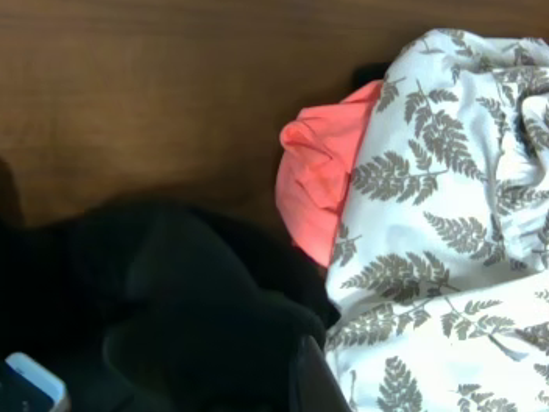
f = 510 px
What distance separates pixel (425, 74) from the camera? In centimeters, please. About 43.8 cm
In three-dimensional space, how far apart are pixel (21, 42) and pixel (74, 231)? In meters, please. About 0.194 m
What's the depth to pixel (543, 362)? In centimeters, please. About 42.6 cm
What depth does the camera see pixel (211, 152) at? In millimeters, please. About 476 mm
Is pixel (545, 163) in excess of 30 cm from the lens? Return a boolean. True
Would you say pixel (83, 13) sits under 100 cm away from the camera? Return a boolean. True
